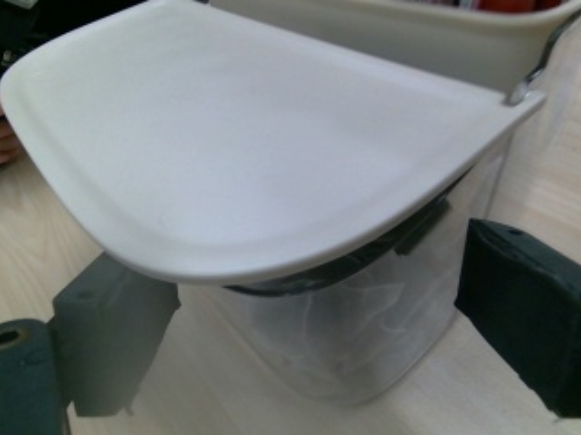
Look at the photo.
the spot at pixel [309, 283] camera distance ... 0.093 meters.
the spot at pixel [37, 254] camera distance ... 0.271 meters.
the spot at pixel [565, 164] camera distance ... 0.225 meters.
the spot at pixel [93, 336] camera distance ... 0.066 meters.
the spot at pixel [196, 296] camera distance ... 0.222 meters.
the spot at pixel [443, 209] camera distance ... 0.093 meters.
